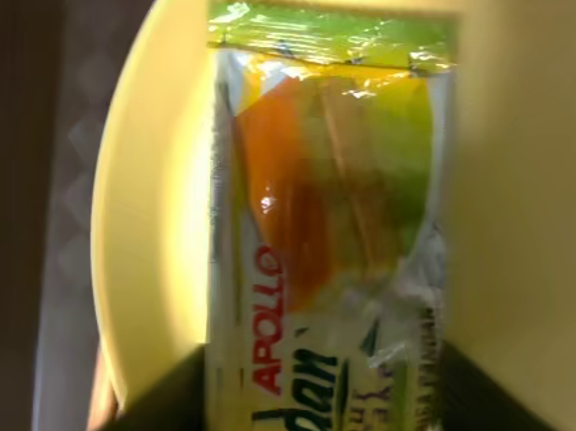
In the image from the wrist camera, what shift lines the gripper up on the wrapper? In mm, please. Use a full sentence.
For a straight-on approach to the wrapper, shift the end effector 4 mm to the right and 62 mm up.
How far does the arm still need to advance before the fingertips are even with the wrapper? In mm, please. Use a full sentence.
The forward distance from the fingertips along the approach axis to the wrapper is 7 mm.
